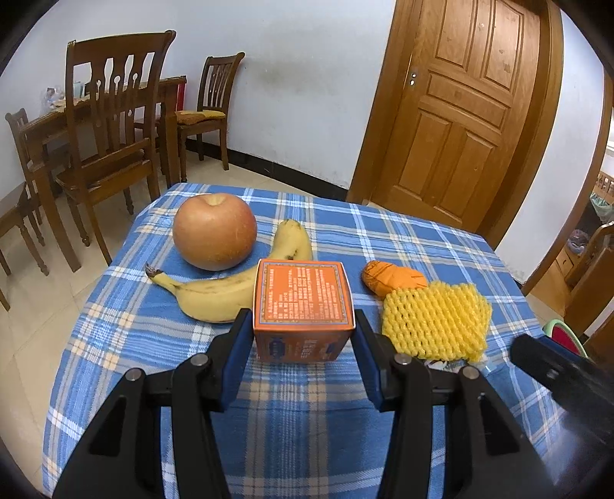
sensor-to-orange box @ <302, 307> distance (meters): 0.11
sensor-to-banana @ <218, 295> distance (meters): 0.15
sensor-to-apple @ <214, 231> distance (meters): 0.17
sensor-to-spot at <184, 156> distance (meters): 1.29
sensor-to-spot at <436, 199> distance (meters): 1.33
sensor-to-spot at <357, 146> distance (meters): 1.23
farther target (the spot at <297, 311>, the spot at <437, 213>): spot at <437, 213>
